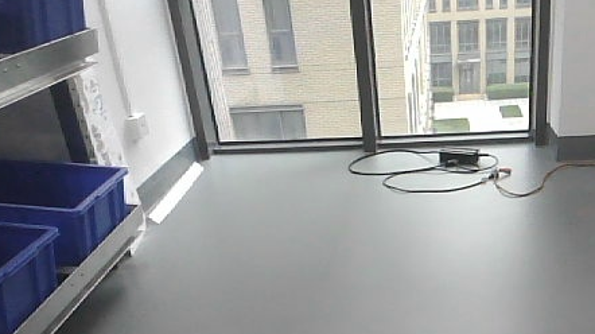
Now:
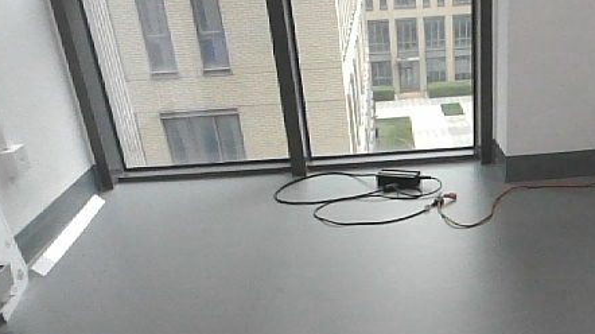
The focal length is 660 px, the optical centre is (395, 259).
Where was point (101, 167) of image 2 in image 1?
[200, 140]
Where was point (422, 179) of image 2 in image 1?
[480, 156]
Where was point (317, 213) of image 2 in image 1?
[385, 182]
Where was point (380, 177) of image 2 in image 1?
[442, 153]
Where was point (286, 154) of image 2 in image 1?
[358, 133]
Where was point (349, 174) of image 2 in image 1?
[414, 151]
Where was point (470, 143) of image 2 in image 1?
[525, 127]
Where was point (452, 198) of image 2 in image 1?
[507, 173]
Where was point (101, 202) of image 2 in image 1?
[200, 169]
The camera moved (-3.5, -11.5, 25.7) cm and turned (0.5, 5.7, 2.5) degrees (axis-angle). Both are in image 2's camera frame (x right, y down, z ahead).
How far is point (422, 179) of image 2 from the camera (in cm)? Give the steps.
In image 1: (480, 156)
Lens distortion: small
With the camera's turn undone = (480, 156) rotated by (-0.5, -5.7, -2.5) degrees = (409, 160)
Disparity in y = 160 − 179 = -19 px
Pixels from centre = 160 − 259 = -99 px
Depth = (focal length × move down − pixels from centre × move ahead) / disparity = (660 × (-11.5) − (-99) × 25.7) / (-19) = (-7590 − (-2544.3)) / (-19) = -5045.7 / (-19) = 265.6 cm
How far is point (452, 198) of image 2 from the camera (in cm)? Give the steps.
In image 1: (507, 173)
Lens distortion: small
With the camera's turn undone = (507, 173) rotated by (-0.5, -5.7, -2.5) degrees = (437, 176)
Disparity in y = 176 − 198 = -22 px
Pixels from centre = 176 − 259 = -83 px
Depth = (focal length × move down − pixels from centre × move ahead) / disparity = (660 × (-11.5) − (-83) × 25.7) / (-22) = (-7590 − (-2133.1)) / (-22) = -5456.9 / (-22) = 248.0 cm
